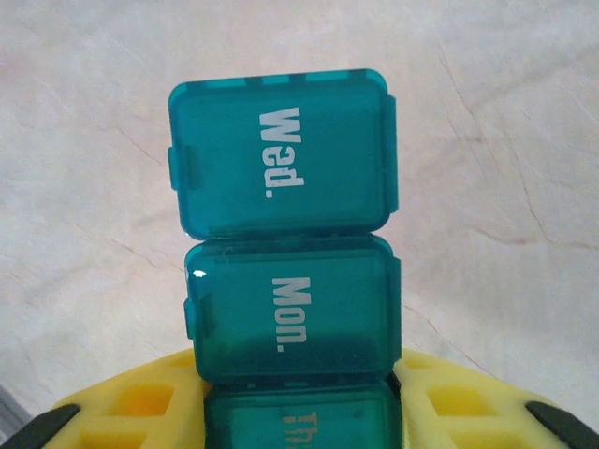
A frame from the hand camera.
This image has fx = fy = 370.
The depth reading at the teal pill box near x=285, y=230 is 67 mm.
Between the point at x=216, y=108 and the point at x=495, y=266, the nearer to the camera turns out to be the point at x=216, y=108.
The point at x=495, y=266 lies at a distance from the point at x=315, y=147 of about 145 mm.
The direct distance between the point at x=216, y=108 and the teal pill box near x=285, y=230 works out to 25 mm.
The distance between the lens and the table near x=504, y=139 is 179 mm.
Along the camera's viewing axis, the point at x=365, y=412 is 70 mm out.
